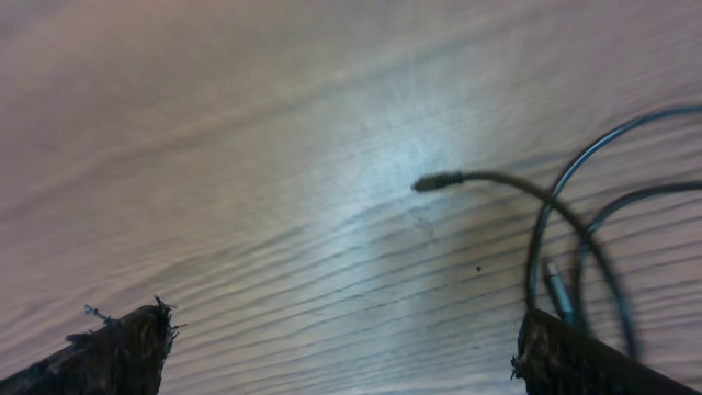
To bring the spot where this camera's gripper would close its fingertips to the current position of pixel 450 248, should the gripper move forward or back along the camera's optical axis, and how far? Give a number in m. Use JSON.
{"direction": "forward", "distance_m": 0.131}

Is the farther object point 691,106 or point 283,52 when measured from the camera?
point 283,52

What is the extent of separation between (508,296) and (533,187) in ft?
0.225

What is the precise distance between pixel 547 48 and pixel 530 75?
0.058 feet

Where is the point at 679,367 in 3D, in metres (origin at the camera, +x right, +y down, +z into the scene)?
(0.183, 0.094, 0.195)

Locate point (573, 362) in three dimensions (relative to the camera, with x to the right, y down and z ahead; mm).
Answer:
(47, 35, 74)

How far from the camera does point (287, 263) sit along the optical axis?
0.255 m

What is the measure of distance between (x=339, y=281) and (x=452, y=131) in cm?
12.5

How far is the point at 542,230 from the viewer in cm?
20.9

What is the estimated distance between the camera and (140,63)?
286mm

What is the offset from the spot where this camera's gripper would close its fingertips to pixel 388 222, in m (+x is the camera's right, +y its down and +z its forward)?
(0.027, -0.018, 0.141)

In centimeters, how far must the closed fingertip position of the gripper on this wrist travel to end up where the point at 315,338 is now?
17.0

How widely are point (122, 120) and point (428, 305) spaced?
0.280m

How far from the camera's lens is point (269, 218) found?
0.846ft

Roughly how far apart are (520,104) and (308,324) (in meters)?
0.200

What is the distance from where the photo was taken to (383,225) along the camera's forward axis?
237 mm

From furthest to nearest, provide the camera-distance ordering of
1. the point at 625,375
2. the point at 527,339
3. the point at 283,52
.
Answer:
the point at 283,52, the point at 527,339, the point at 625,375

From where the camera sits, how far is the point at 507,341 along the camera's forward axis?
217 millimetres

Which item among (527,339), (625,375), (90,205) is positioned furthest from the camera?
(90,205)

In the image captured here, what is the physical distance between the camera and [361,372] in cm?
24.2

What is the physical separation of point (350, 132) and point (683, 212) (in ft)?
0.641

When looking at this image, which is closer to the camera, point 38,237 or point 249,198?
point 249,198

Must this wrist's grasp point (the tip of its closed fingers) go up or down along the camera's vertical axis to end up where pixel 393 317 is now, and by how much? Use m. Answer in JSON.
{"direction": "down", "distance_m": 0.046}

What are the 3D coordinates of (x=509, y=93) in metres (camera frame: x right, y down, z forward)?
(0.098, -0.062, 0.215)

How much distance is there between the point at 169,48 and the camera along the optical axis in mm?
279

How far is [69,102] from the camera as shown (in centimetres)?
30.6

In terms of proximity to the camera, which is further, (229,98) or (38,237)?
(38,237)
